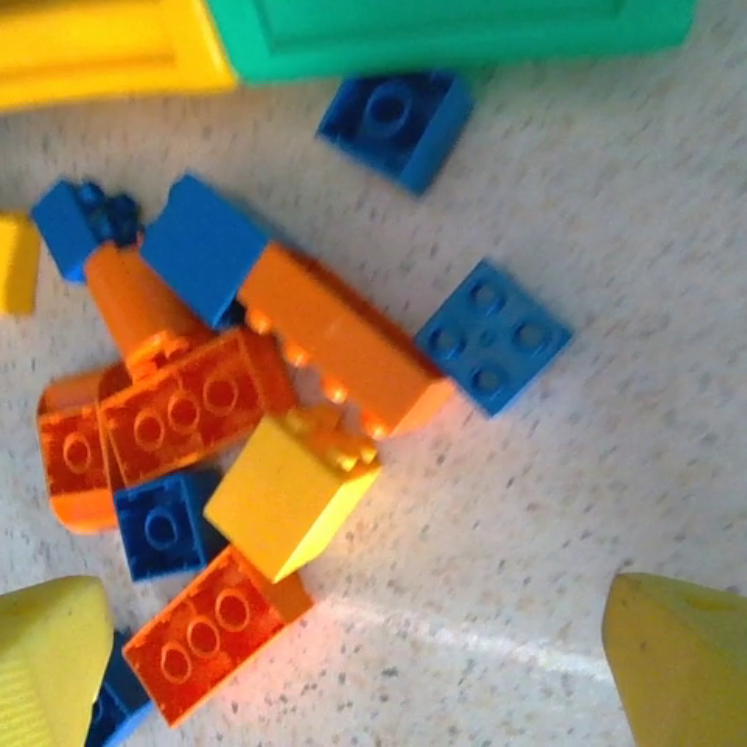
Viewed in portrait after an anticlockwise quarter-turn, does the long orange brick @ (x=181, y=411) lie toward the bottom or top?
[A] bottom
[B] top
A
Which of the gripper's sides, right or left, faces the long orange brick @ (x=181, y=411) from the wrist camera's view?
[A] right
[B] left
B
If the square blue brick @ (x=490, y=335) slides left in the image, does the sideways gap between it and the tilted yellow brick @ (x=293, y=490) get smaller?
[A] yes
[B] no
A
Is the x-value of the square blue brick @ (x=490, y=335) larger than that of the tilted yellow brick @ (x=293, y=490) in the image?
[A] yes
[B] no
A
